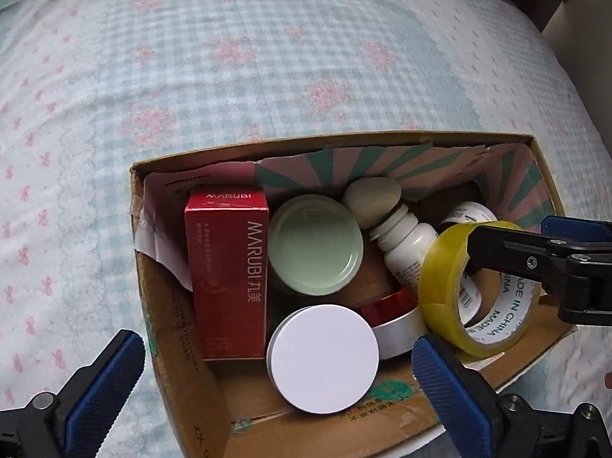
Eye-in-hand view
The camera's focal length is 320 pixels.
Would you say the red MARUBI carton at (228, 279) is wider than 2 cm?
yes
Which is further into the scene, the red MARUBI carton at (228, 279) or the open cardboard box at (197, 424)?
red MARUBI carton
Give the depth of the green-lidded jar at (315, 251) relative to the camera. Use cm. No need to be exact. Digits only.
21
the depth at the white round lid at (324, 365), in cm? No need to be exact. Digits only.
18
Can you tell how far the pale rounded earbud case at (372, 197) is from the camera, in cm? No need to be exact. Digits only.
22
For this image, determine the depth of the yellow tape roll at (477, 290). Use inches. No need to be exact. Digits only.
9
